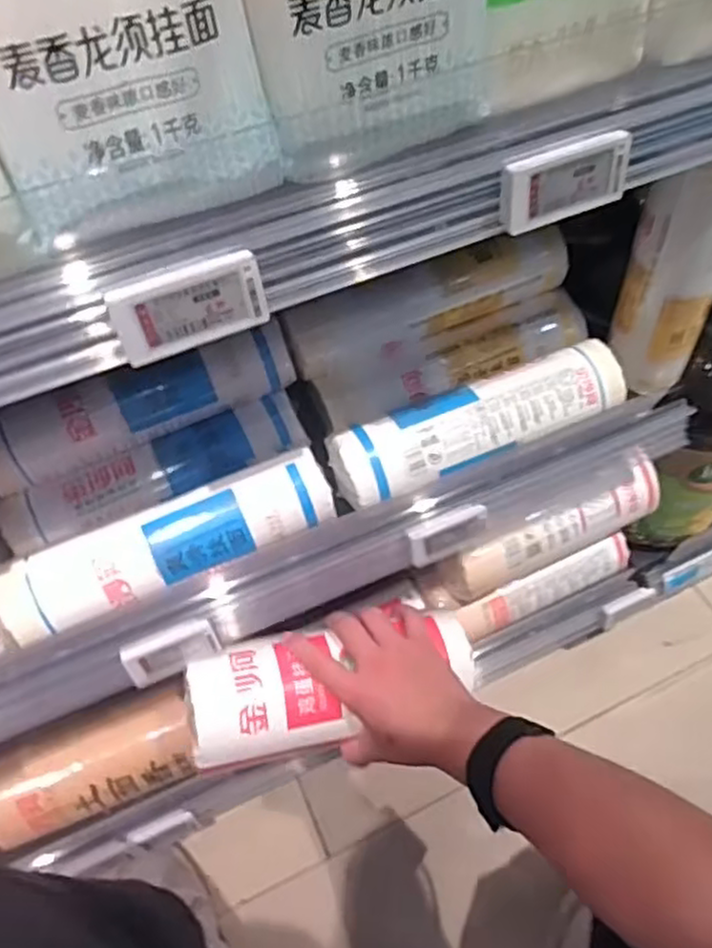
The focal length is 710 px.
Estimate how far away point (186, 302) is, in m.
0.323
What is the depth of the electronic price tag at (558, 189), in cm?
36.8
